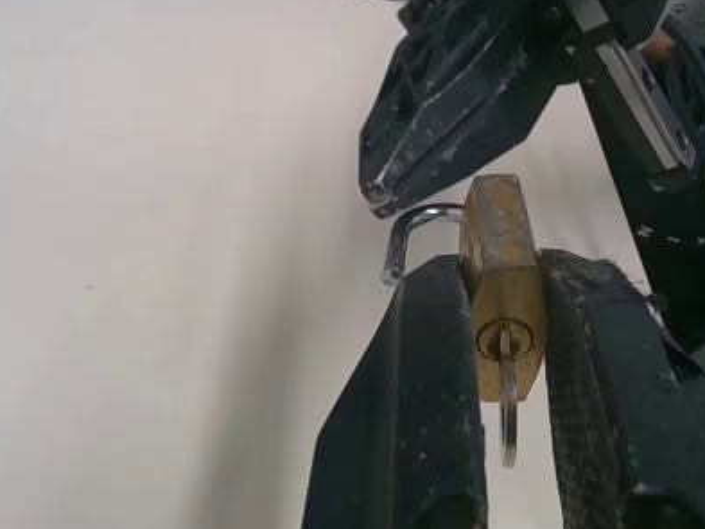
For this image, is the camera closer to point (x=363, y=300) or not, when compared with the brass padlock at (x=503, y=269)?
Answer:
no
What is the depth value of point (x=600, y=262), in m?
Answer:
0.090m
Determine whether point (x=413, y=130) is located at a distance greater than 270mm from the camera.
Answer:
no
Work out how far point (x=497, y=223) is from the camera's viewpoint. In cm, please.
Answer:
10.5cm
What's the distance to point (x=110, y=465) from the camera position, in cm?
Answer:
23.5cm
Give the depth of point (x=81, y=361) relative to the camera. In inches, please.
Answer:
10.3in
